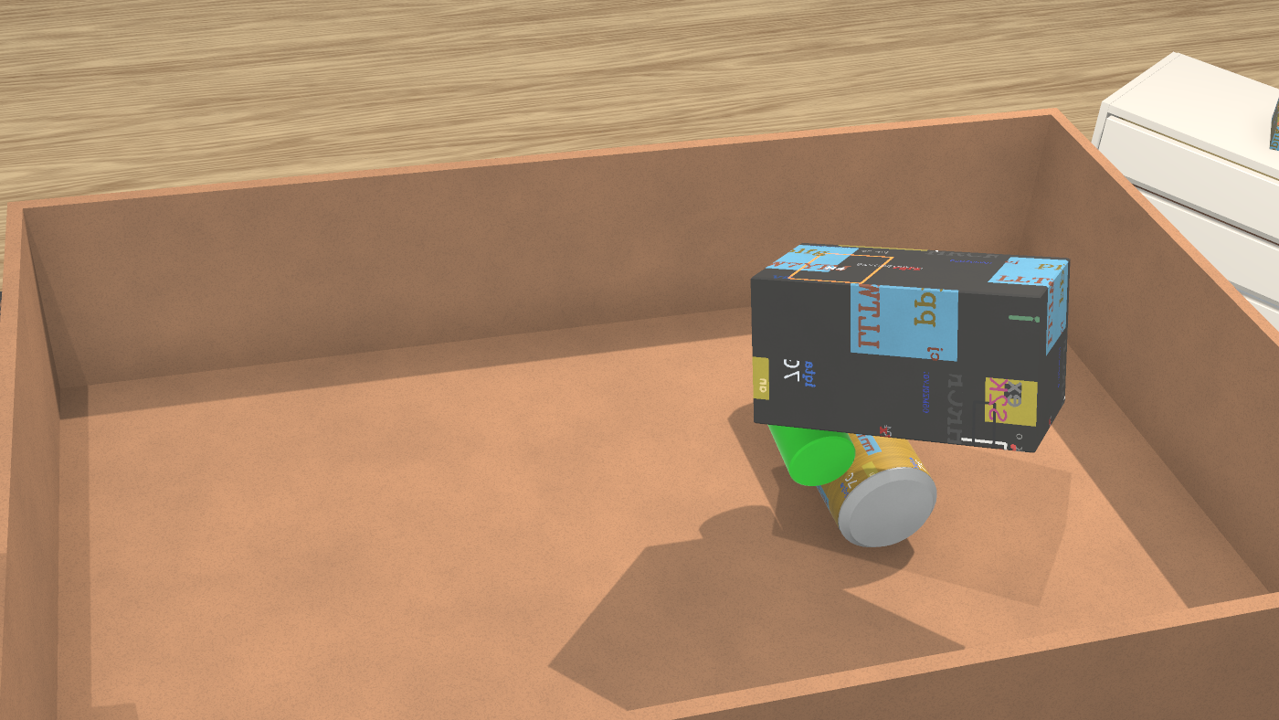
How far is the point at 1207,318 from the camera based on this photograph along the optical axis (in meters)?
0.826

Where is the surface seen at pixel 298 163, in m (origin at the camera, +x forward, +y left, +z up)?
(2.775, 0.598, 0.345)

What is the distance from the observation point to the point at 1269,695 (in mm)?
668

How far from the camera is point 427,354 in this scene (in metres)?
0.921

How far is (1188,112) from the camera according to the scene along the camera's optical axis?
84.69 inches

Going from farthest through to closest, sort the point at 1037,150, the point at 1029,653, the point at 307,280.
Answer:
the point at 1037,150, the point at 307,280, the point at 1029,653

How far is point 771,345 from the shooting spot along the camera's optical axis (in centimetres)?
72.5

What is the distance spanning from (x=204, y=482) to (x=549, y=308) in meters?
0.228

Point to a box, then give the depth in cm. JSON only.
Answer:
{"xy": [912, 344], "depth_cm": 69.6}

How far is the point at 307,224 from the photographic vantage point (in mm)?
858

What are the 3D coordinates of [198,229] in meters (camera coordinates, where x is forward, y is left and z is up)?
(0.841, 0.234, 0.069)

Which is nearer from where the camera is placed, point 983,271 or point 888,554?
point 983,271

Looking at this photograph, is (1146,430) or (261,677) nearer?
(261,677)

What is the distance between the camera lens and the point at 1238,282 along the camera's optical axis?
2132 millimetres

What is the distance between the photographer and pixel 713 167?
90.8 cm

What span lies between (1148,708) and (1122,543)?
19.0 centimetres

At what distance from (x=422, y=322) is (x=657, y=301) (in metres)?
0.142

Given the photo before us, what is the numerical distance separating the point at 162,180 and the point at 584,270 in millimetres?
1958
